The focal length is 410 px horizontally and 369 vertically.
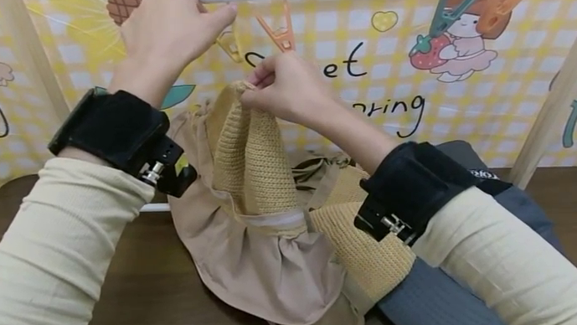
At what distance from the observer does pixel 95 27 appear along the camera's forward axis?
47.1 centimetres

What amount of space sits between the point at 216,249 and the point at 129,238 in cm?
14.1

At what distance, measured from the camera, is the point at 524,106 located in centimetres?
61.7

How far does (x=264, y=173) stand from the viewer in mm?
386

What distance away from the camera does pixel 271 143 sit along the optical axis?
384mm

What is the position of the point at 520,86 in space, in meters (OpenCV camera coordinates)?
(0.334, -0.121, 0.594)

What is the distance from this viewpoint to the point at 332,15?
1.585ft

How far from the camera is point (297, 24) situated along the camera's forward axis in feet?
1.58

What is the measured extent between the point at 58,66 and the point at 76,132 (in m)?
0.31

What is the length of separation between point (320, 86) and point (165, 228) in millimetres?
342

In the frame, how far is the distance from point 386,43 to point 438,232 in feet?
1.08

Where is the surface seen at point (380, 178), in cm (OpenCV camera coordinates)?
(6.5, 1.3, 29.1)

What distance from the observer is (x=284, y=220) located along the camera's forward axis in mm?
393

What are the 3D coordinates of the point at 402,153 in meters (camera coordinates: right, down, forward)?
(0.080, -0.007, 0.288)

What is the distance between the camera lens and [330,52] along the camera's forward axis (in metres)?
0.52

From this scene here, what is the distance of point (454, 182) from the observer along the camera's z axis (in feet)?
0.89
